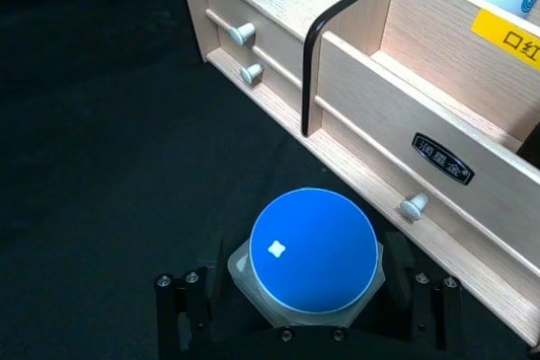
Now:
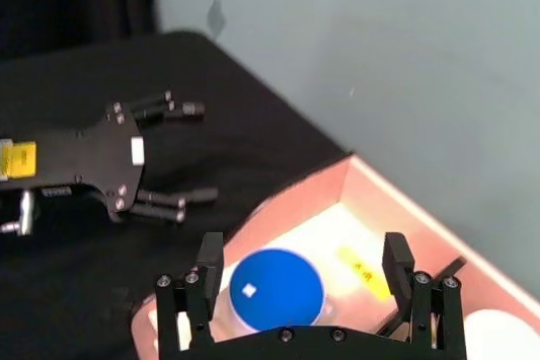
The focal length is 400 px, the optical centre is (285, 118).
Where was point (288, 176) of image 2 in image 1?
out of view
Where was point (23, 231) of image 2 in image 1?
out of view
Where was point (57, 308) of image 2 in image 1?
[105, 29]
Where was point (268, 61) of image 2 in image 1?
out of view
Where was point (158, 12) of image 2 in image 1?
out of view
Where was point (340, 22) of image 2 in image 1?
out of view
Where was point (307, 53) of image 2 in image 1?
out of view
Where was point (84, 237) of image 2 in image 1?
out of view
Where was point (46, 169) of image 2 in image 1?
out of view
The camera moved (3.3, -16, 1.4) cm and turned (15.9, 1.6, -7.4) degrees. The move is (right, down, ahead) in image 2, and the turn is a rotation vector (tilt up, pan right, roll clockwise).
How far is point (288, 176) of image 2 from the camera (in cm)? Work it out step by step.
Match in image 1: out of view, so can't triangulate
Depth by eye ≈ 48.7 cm
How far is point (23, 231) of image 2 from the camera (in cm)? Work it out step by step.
Match in image 1: out of view, so can't triangulate
Depth by eye ≈ 25.5 cm
